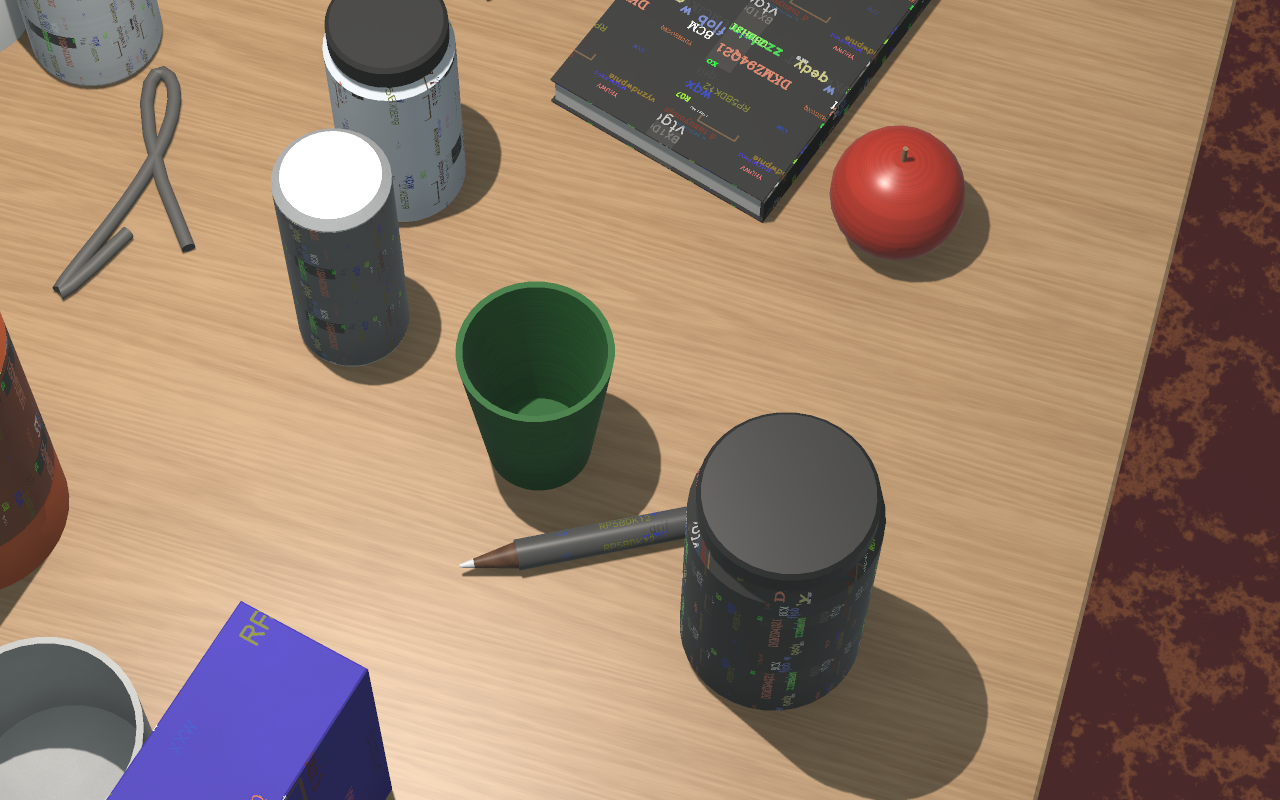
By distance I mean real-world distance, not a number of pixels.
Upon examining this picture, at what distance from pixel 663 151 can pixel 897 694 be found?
29.9 centimetres

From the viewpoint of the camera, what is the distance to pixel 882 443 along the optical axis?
1323 mm

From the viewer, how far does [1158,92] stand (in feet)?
4.640

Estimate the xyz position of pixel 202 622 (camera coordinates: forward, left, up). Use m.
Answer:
(1.278, 0.199, -0.101)

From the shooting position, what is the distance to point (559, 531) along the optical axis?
1287mm

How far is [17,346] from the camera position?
4.400 ft

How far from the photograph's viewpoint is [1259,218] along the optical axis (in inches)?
86.41

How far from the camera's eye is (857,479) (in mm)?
1152

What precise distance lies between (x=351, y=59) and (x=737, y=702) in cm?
33.5

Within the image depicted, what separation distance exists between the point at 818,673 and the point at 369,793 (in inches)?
7.91

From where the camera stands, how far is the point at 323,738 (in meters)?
1.101

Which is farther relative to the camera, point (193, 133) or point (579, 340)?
point (193, 133)

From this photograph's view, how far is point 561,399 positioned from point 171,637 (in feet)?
0.694

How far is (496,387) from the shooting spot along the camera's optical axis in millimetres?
1302

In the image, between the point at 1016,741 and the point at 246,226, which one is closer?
the point at 1016,741

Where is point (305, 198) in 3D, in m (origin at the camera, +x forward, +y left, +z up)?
(1.224, 0.146, 0.088)

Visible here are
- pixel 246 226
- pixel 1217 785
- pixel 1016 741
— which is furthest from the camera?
pixel 1217 785

